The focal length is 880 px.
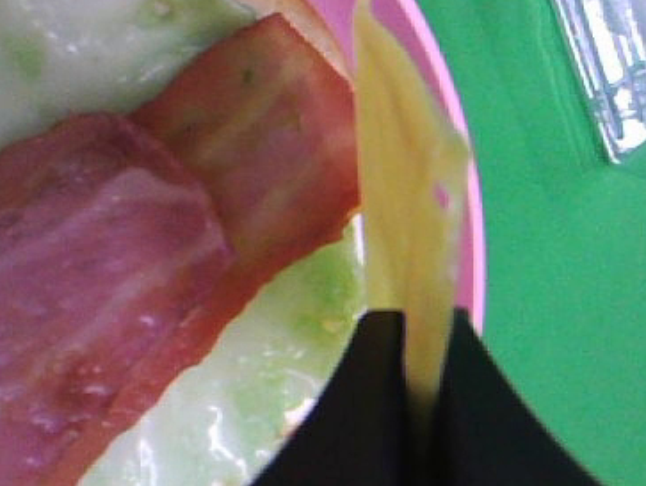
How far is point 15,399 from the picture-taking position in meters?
0.149

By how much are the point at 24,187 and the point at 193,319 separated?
1.49 inches

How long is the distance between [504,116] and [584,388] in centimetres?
9.7

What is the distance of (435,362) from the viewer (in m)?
0.101

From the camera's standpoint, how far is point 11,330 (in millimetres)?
148

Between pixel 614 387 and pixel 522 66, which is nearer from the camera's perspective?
pixel 522 66

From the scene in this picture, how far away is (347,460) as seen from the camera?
3.28 inches

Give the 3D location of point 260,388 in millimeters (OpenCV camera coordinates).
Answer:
(-12, 29, 183)

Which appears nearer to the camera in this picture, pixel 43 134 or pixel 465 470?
pixel 465 470

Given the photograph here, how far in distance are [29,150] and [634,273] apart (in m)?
0.205

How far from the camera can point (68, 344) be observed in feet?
0.501

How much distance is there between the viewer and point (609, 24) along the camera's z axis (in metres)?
0.251

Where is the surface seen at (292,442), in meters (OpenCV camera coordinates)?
(-0.003, 0.019, 0.088)

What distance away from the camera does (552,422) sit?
0.276 m

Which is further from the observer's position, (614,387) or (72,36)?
(614,387)

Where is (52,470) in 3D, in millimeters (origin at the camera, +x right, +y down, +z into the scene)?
(-44, 37, 155)

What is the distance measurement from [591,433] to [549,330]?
0.144 feet

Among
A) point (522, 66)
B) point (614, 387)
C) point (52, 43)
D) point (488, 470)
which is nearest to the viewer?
point (488, 470)

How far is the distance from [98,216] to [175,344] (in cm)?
2.8

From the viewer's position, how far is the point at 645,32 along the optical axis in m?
0.236

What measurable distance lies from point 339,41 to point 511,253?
0.101 meters

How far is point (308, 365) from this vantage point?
188mm

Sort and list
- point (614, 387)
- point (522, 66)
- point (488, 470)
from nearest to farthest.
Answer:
point (488, 470) < point (522, 66) < point (614, 387)
